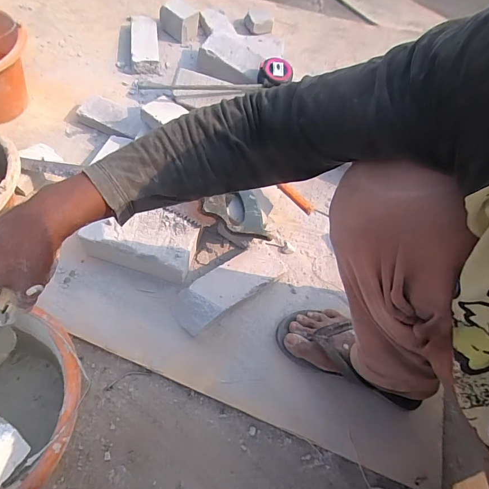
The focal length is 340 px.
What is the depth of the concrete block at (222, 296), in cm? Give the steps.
Edges: (178, 323), (275, 255)
Actual size ≈ 21.1 cm
Size in pixels = sqrt((275 - 178)^2 + (323 - 255)^2) = 118 px
Distance = focal length * actual size / size in pixels = 340 * 21.1 / 118 = 60.8 cm
